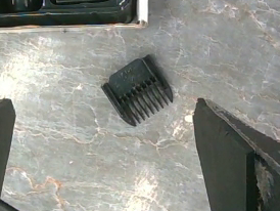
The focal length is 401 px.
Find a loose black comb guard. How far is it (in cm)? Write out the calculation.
Position in the image: (137, 89)
Edge pixels: (114, 107), (163, 74)
Size in pixels = √((163 − 114)² + (107 − 74)²) = 59 px
Physical size ≈ 5.0 cm
Distance = focal length × physical size ÷ size in pixels = 401 × 5.0 ÷ 59 = 34.0 cm
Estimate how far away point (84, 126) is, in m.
0.353
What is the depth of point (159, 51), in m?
0.347
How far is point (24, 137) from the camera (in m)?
0.357
